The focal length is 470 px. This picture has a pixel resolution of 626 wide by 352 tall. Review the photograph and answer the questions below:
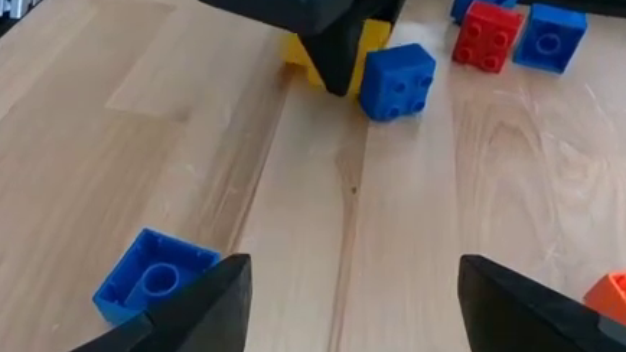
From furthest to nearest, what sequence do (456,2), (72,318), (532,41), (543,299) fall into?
1. (456,2)
2. (532,41)
3. (72,318)
4. (543,299)

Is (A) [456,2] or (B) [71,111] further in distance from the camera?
(A) [456,2]

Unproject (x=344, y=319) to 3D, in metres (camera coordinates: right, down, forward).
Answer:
(0.012, 0.055, 0.176)

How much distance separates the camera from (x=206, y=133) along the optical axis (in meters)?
0.241

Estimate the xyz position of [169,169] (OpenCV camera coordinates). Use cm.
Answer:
(-6.8, -0.3, 22.3)

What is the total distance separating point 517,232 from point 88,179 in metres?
0.197

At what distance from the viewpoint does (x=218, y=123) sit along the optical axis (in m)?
0.247

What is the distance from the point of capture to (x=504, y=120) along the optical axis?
26.3cm

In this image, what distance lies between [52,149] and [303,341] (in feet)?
0.510

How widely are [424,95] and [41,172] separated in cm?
19.6

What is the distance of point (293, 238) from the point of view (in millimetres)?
200

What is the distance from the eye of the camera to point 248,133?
24.3cm

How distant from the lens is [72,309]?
17.3cm

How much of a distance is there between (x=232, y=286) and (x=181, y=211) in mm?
128

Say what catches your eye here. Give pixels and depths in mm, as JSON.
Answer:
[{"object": "small blue block", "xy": [155, 273], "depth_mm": 163}]

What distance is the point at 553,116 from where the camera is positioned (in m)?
0.269

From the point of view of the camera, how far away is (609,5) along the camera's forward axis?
13.73 inches

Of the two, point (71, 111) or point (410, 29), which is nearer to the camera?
point (71, 111)
